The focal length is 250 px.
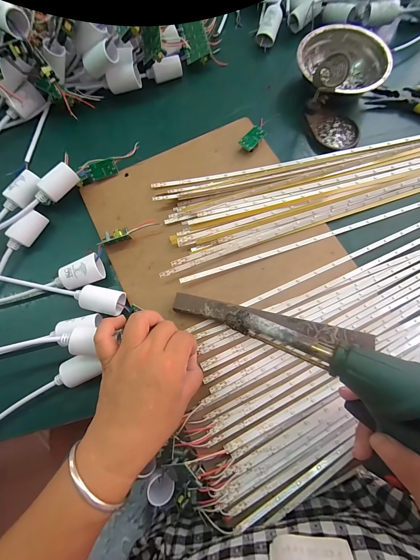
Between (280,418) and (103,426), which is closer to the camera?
(103,426)

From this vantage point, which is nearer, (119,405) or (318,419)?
(119,405)

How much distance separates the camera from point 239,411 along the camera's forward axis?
0.853 ft

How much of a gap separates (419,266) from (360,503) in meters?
0.27

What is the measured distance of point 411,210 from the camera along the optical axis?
31.7 centimetres

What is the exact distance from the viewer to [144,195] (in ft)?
1.08

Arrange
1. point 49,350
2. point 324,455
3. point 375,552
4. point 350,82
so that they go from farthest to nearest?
point 350,82 → point 49,350 → point 324,455 → point 375,552

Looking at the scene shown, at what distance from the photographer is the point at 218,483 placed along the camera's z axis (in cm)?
24.2

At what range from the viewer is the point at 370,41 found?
34.5 cm

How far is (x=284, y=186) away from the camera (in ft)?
1.05

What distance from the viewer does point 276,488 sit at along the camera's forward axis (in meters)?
0.24

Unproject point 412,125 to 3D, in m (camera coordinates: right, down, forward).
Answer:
(0.291, -0.221, 0.353)

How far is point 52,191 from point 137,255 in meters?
0.13

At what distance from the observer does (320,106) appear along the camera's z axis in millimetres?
348

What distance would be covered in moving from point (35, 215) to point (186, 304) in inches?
8.53

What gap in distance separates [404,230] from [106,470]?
1.318ft

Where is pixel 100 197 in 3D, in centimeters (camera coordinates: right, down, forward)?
(-14.6, -11.0, 32.9)

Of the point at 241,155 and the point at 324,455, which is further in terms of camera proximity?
the point at 241,155

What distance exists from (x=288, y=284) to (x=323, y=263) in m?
0.05

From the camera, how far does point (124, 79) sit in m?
0.34

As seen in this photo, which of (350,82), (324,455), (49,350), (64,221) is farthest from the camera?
(350,82)

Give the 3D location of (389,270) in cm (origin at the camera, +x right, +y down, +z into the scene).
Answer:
(21.4, -1.2, 29.5)

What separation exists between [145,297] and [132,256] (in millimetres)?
55
